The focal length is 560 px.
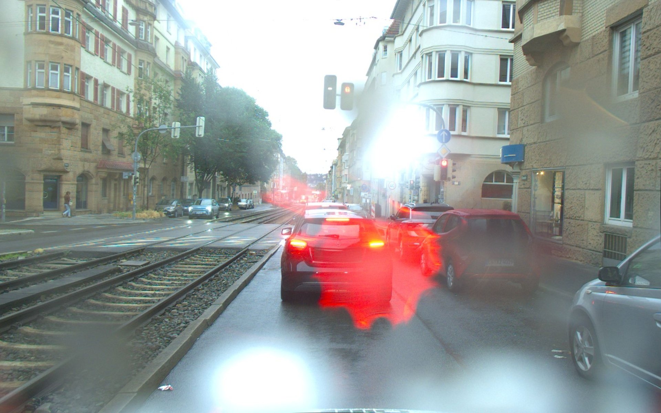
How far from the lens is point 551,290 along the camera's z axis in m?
9.95

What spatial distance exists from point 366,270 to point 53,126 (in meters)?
32.1

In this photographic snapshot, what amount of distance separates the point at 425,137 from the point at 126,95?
25.6m

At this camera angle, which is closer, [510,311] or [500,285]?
[510,311]

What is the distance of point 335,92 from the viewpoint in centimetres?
2261

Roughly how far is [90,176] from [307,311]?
117 feet

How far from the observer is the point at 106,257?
587 inches

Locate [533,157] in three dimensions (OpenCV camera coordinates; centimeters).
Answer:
(644, -142, 1817)

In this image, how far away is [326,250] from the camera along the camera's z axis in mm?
8357

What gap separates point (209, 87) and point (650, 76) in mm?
51309

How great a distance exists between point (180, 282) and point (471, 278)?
5810 mm

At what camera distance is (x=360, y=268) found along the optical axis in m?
8.38

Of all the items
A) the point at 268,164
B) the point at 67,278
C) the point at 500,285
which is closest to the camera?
the point at 500,285

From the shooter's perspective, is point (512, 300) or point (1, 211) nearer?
point (512, 300)

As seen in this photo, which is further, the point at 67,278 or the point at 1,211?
the point at 1,211

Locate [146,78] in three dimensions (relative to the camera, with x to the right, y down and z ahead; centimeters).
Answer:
(-1397, -873, 4099)

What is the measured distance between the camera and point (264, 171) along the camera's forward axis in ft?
257

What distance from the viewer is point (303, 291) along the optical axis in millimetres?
8355

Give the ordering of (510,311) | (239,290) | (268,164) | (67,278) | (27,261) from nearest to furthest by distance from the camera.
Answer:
1. (510,311)
2. (239,290)
3. (67,278)
4. (27,261)
5. (268,164)

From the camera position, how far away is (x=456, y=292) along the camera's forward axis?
9.98m

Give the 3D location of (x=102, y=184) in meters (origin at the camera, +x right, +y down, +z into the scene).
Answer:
(-17.19, -1.31, 40.92)

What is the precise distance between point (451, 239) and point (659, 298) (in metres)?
6.30

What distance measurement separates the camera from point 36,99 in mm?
33936
